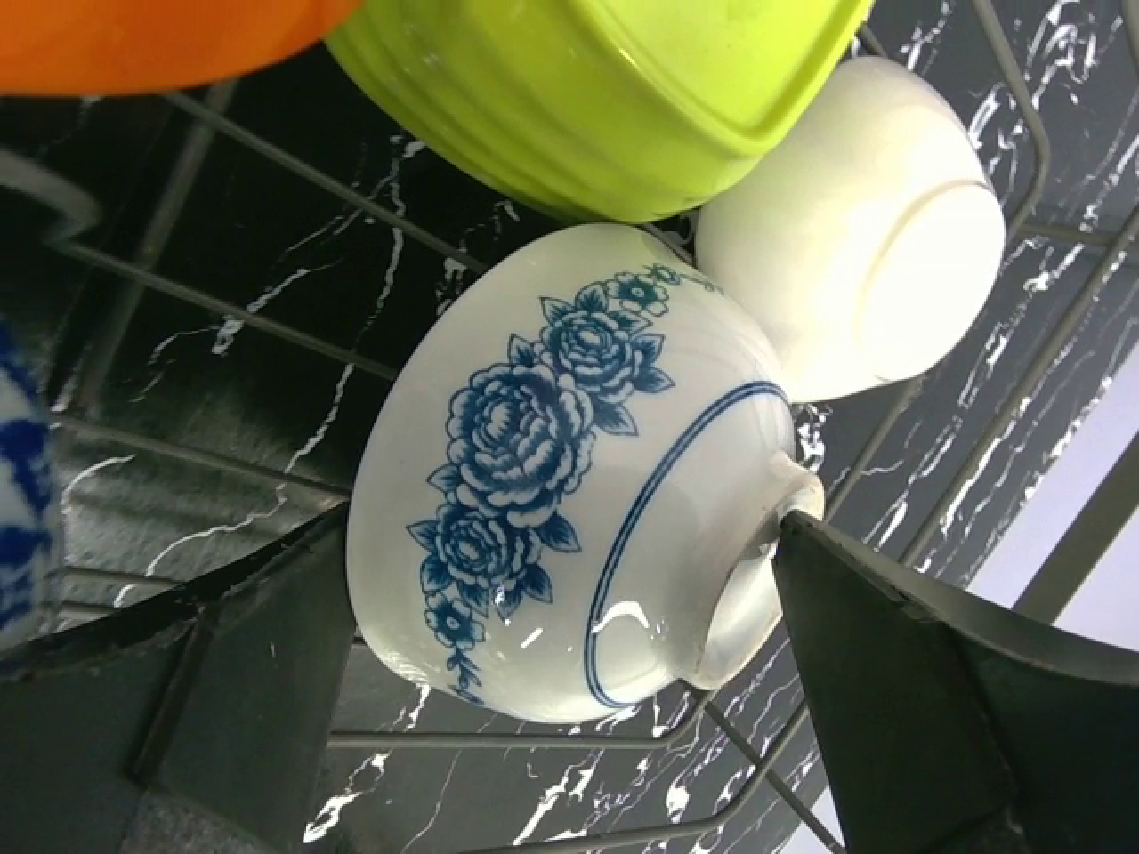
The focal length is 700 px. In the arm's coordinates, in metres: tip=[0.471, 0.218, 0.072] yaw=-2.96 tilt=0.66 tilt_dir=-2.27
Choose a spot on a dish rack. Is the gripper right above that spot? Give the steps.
Dish rack: pixel (77, 209)
Going straight down, the gripper lands at: (568, 525)
Error right in the image ≈ -0.074 m
Error up in the image ≈ 0.064 m
Image right, in the arm's axes = (cos(yaw), sin(yaw)) = (cos(-2.96), sin(-2.96)) = (-0.984, -0.181)
Image up, in the arm's axes = (-sin(yaw), cos(yaw)) = (0.181, -0.984)
Move = error right × image right + error up × image up = -0.074 × (-0.984, -0.181) + 0.064 × (0.181, -0.984) = (0.084, -0.050) m
New position = tip + move = (0.471, 0.218) + (0.084, -0.050) = (0.555, 0.168) m
Distance to move = √(0.084² + (-0.050)²) = 0.098 m
Lined up (within 0.02 m)? 0.098 ≥ 0.02, so no
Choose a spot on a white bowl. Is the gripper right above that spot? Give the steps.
White bowl: pixel (579, 479)
Going straight down, the gripper lands at: (568, 525)
Error right in the image ≈ -0.011 m
Error up in the image ≈ 0.027 m
Image right, in the arm's axes = (cos(yaw), sin(yaw)) = (cos(-2.96), sin(-2.96)) = (-0.984, -0.181)
Image up, in the arm's axes = (-sin(yaw), cos(yaw)) = (0.181, -0.984)
Move = error right × image right + error up × image up = -0.011 × (-0.984, -0.181) + 0.027 × (0.181, -0.984) = (0.016, -0.025) m
New position = tip + move = (0.471, 0.218) + (0.016, -0.025) = (0.487, 0.193) m
Distance to move = √(0.016² + (-0.025)²) = 0.030 m
Lined up (within 0.02 m)? 0.030 ≥ 0.02, so no
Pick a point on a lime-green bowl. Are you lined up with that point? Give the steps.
Lime-green bowl: pixel (623, 111)
Going straight down, the gripper lands at: (568, 525)
Error right in the image ≈ 0.005 m
Error up in the image ≈ 0.081 m
Image right, in the arm's axes = (cos(yaw), sin(yaw)) = (cos(-2.96), sin(-2.96)) = (-0.984, -0.181)
Image up, in the arm's axes = (-sin(yaw), cos(yaw)) = (0.181, -0.984)
Move = error right × image right + error up × image up = 0.005 × (-0.984, -0.181) + 0.081 × (0.181, -0.984) = (0.010, -0.081) m
New position = tip + move = (0.471, 0.218) + (0.010, -0.081) = (0.481, 0.137) m
Distance to move = √(0.010² + (-0.081)²) = 0.082 m
Lined up (within 0.02 m)? 0.082 ≥ 0.02, so no
